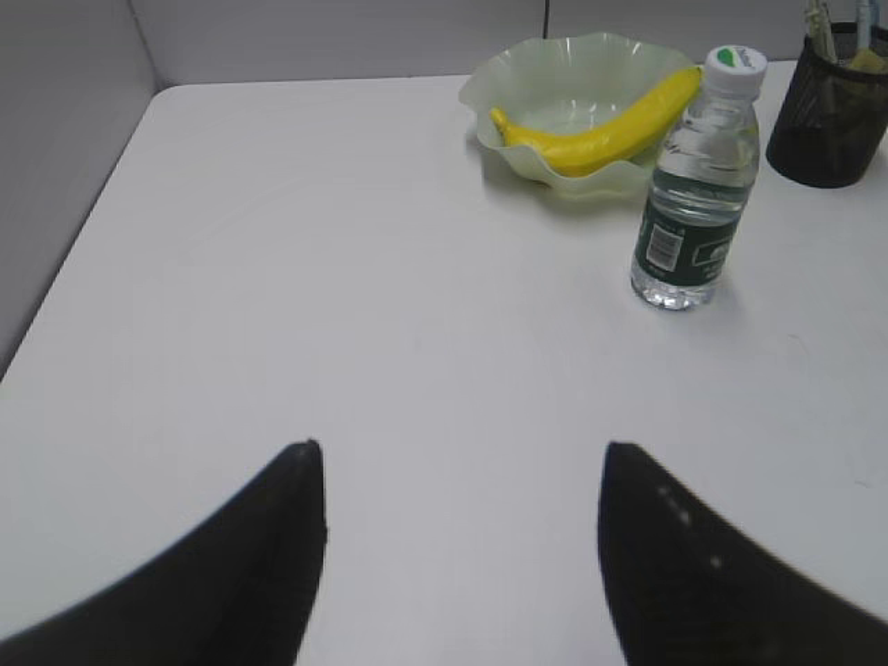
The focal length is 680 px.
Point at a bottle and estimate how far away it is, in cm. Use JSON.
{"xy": [708, 163], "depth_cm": 39.2}
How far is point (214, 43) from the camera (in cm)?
67.5
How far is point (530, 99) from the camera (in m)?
0.64
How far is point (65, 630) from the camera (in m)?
0.07
